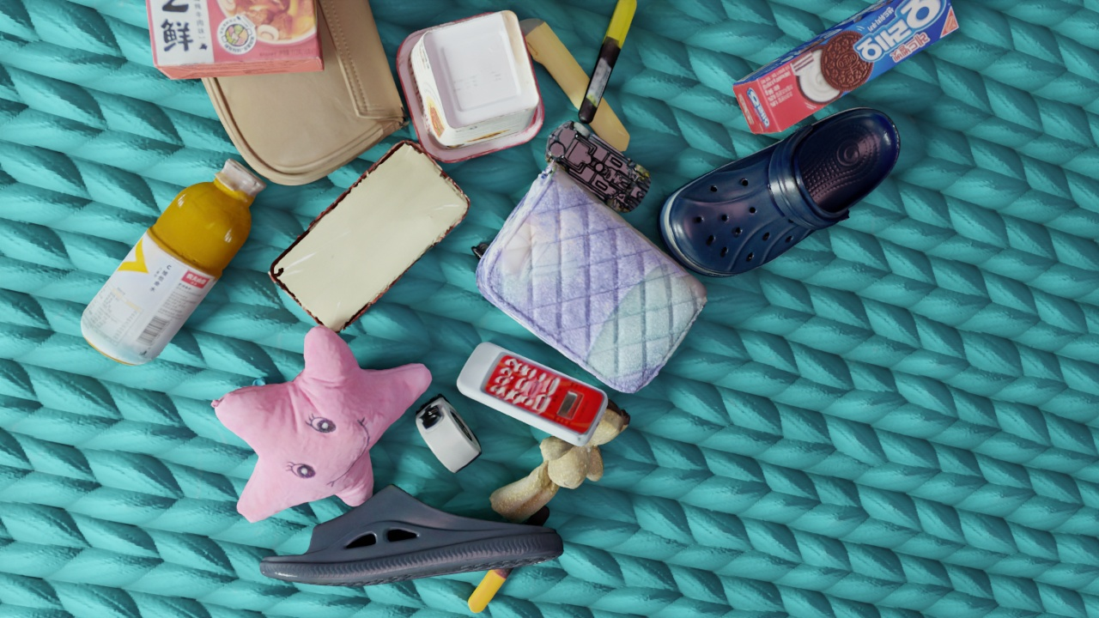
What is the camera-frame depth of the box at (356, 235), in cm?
68.1
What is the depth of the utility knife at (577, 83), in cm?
72.3
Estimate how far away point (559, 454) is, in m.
0.718
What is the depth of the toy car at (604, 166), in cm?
72.8
